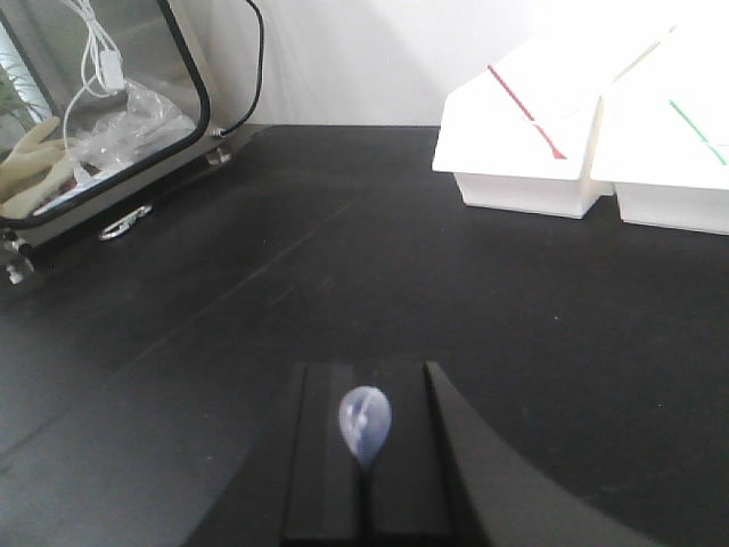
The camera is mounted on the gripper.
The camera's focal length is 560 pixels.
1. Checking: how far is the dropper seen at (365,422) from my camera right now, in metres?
0.092 m.
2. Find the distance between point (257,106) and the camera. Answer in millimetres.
1112 mm.
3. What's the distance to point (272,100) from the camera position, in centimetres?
107.8 cm.
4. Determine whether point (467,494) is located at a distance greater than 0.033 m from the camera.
Yes.
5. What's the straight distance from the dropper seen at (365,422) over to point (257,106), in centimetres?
109.1 cm.
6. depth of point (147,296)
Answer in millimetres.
642 mm.
